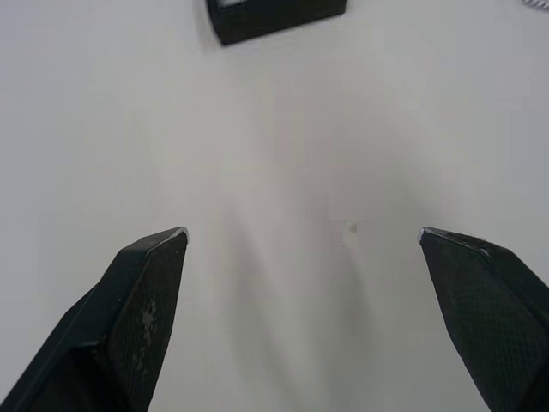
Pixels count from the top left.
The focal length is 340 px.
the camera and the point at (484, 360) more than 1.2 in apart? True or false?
True.

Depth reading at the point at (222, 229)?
Close to 5.9 in.

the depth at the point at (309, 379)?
I'd say 5.1 in.

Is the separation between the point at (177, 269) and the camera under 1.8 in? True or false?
False.

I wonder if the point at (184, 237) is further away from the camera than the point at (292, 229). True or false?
False.

